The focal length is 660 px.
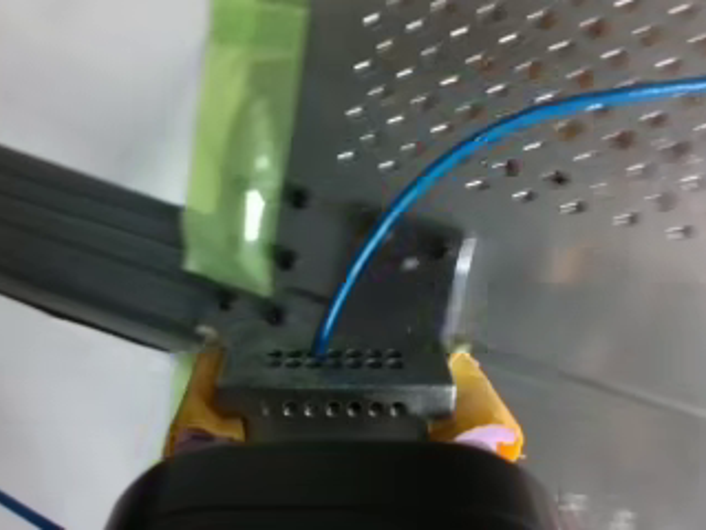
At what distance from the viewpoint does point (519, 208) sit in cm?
28.6

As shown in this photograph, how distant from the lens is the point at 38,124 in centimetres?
37.0

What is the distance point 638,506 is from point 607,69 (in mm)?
180

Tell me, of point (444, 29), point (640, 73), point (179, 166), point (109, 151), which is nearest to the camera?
point (640, 73)

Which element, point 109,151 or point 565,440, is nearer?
point 565,440

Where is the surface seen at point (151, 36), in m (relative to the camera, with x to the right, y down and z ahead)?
(-0.103, -0.116, 0.338)

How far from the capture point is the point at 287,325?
1.076 ft

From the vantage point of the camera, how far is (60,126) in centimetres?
36.5

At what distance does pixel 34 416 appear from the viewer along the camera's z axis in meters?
0.396

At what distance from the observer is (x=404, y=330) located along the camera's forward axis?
0.998 ft

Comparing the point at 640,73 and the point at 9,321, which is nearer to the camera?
the point at 640,73

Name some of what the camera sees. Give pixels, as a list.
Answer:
- blue cable [471, 140]
- black connector [338, 376]

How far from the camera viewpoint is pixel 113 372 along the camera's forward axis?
1.211ft

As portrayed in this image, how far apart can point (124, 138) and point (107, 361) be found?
4.91 inches

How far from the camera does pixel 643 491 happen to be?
0.283 metres

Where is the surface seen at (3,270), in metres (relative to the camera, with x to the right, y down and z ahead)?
(-0.213, 0.003, 0.397)

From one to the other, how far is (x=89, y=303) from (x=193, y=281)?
7.4cm

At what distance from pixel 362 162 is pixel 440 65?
0.053 metres
